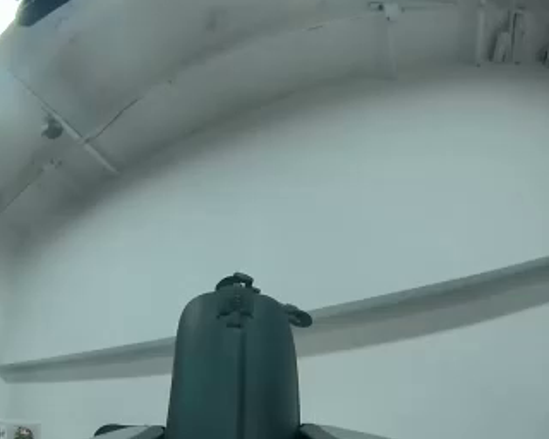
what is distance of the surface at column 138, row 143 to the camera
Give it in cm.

213.4 cm

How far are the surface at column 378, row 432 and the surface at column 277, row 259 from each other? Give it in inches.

34.2 in

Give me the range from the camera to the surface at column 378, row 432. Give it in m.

0.782 m

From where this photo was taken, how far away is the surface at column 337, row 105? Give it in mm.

1803 mm

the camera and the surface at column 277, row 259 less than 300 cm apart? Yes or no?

yes

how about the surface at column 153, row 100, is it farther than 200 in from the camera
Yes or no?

no

